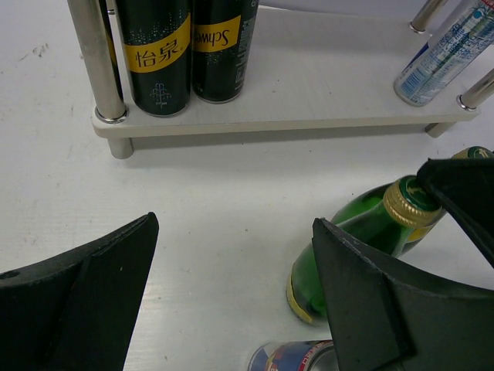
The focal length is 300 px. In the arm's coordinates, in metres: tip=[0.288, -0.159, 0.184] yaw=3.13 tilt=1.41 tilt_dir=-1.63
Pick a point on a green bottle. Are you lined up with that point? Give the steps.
Green bottle: at (405, 209)
Going straight down, the gripper lands at: (197, 290)
Offset right in the image ~ 0.092 m
Offset up in the image ~ 0.013 m
Image right, in the arm's axes = (cos(yaw), sin(yaw)) = (cos(3.13), sin(3.13)) = (-1.000, 0.012)
Image up, in the arm's axes = (-sin(yaw), cos(yaw)) = (-0.012, -1.000)
Move = offset right * image right + offset up * image up = 0.092 * (-1.000, 0.012) + 0.013 * (-0.012, -1.000) = (-0.092, -0.012) m
New position = tip + move = (0.288, -0.159) + (-0.092, -0.012) = (0.196, -0.171) m
Length of the move = sqrt((-0.092)**2 + (-0.012)**2) = 0.093 m
Lined up (within 0.02 m)? 0.093 >= 0.02, so no
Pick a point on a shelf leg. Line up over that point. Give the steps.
Shelf leg: at (120, 146)
Going straight down, the gripper lands at: (197, 290)
Offset right in the image ~ -0.097 m
Offset up in the image ~ 0.137 m
Image right, in the arm's axes = (cos(yaw), sin(yaw)) = (cos(3.13), sin(3.13)) = (-1.000, 0.012)
Image up, in the arm's axes = (-sin(yaw), cos(yaw)) = (-0.012, -1.000)
Move = offset right * image right + offset up * image up = -0.097 * (-1.000, 0.012) + 0.137 * (-0.012, -1.000) = (0.095, -0.138) m
New position = tip + move = (0.288, -0.159) + (0.095, -0.138) = (0.383, -0.297) m
Length of the move = sqrt(0.095**2 + (-0.138)**2) = 0.168 m
Lined up before the move (within 0.02 m)? 0.168 >= 0.02, so no
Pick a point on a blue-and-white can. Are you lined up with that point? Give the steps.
Blue-and-white can: at (465, 35)
Going straight down, the gripper lands at: (197, 290)
Offset right in the image ~ 0.232 m
Offset up in the image ~ 0.229 m
Image right, in the arm's axes = (cos(yaw), sin(yaw)) = (cos(3.13), sin(3.13)) = (-1.000, 0.012)
Image up, in the arm's axes = (-sin(yaw), cos(yaw)) = (-0.012, -1.000)
Move = offset right * image right + offset up * image up = 0.232 * (-1.000, 0.012) + 0.229 * (-0.012, -1.000) = (-0.235, -0.226) m
New position = tip + move = (0.288, -0.159) + (-0.235, -0.226) = (0.053, -0.385) m
Length of the move = sqrt((-0.235)**2 + (-0.226)**2) = 0.326 m
Lined up (within 0.02 m)? 0.326 >= 0.02, so no
